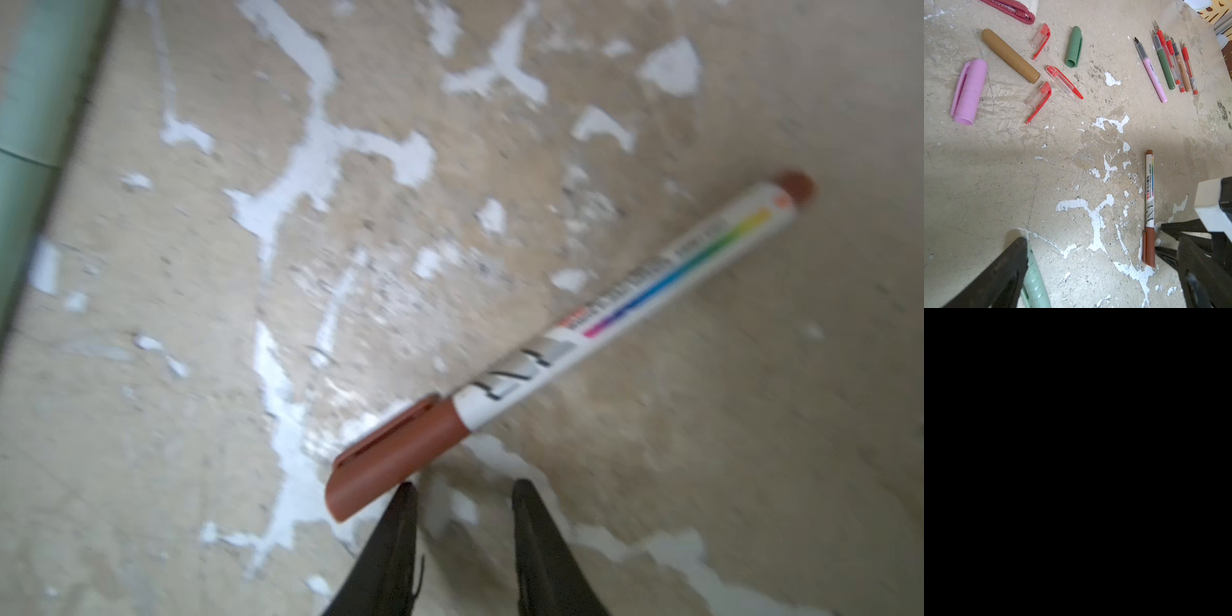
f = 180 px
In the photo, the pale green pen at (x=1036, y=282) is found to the left of the gripper.
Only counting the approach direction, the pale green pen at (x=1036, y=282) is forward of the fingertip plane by 19 millimetres.
